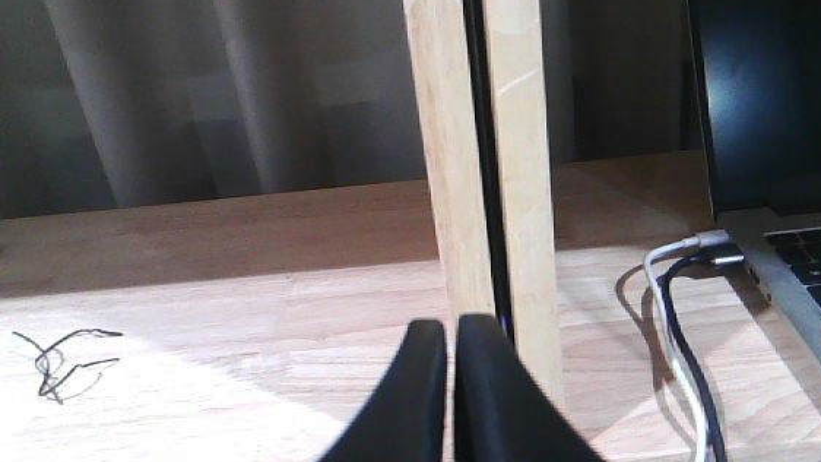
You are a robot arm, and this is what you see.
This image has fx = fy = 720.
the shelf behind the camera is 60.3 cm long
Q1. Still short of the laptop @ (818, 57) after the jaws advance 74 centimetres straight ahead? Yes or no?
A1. No

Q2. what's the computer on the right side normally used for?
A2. it's normally used for things like typing, browsing the web and running programs.

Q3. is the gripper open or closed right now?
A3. nearly closed, just a small gap

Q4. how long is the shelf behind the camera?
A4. 60.3 cm

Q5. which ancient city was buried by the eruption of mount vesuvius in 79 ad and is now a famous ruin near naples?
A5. that was pompeii, though herculaneum nearby was buried too.

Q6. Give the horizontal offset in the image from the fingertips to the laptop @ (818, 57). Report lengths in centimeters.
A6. 22.9 centimetres right

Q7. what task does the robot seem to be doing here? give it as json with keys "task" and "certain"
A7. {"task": "possibly picking up the thin dark strands on the table", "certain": false}

